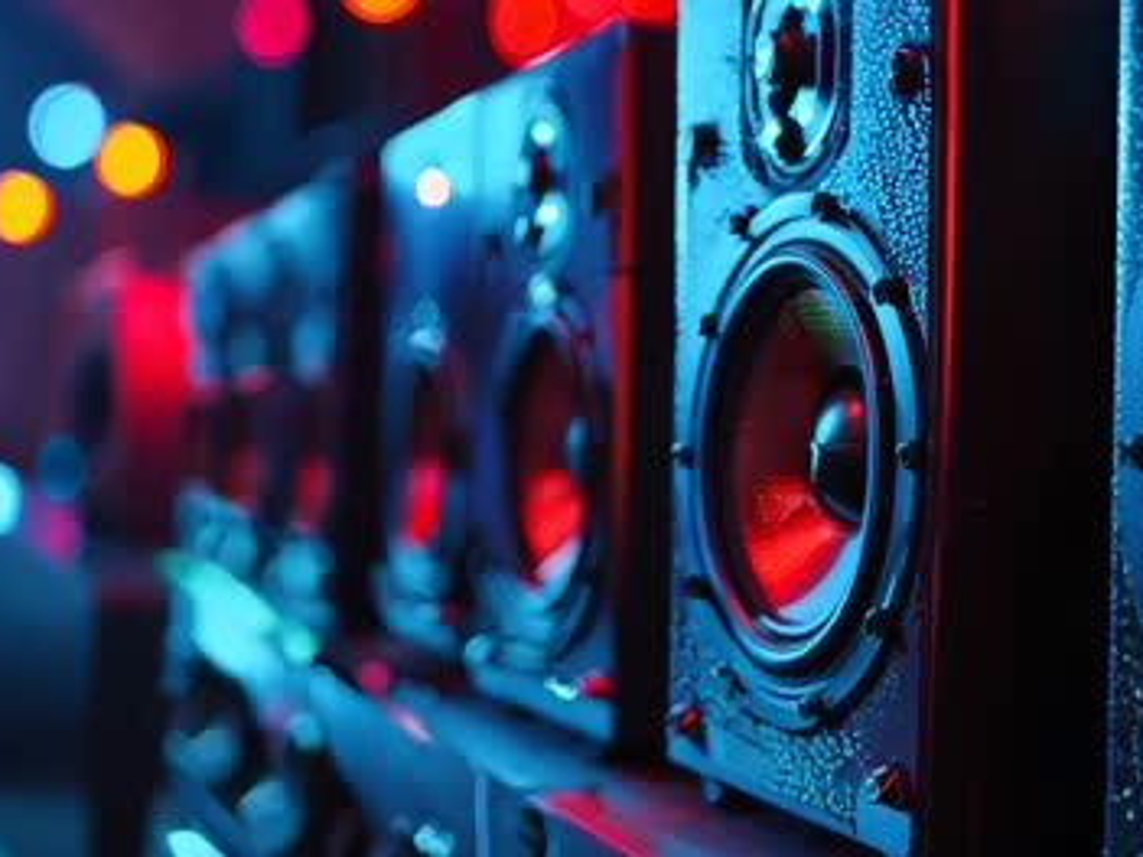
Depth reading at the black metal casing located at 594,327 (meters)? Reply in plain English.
That's 1.012 m.
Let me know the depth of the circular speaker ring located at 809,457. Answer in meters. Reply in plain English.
The depth is 0.863 m.
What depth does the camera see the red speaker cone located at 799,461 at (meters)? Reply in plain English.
Looks like 0.876 m.
